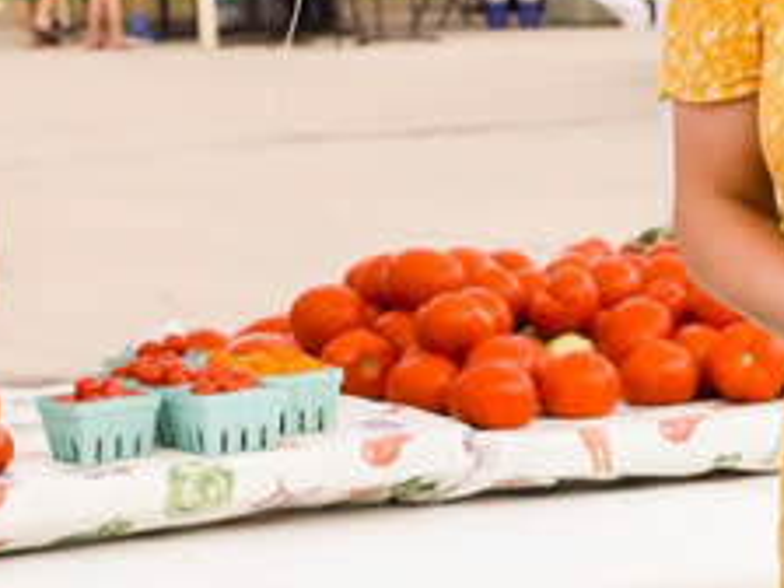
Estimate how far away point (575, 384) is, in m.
4.215
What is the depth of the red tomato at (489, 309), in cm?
448.2
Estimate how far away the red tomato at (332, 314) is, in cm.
453.1
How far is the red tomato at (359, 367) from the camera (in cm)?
440.6
